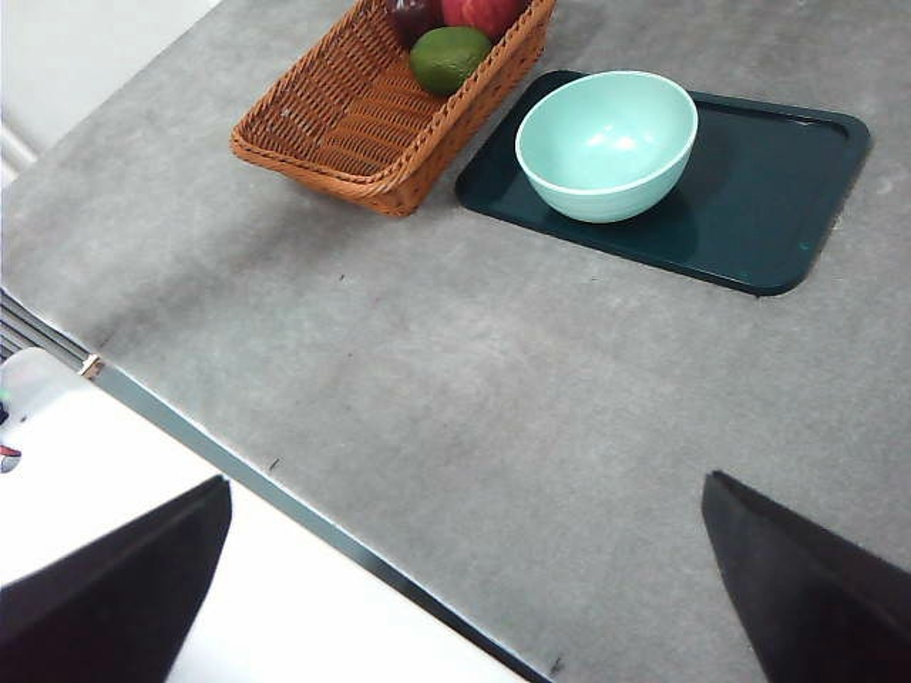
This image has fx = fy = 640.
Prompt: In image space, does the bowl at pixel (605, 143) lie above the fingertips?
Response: Yes

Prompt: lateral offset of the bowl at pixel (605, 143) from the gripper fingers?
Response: Right by 10.4 centimetres

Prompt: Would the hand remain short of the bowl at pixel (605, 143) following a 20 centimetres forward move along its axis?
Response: Yes

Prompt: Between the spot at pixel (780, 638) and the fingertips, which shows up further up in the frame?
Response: The fingertips

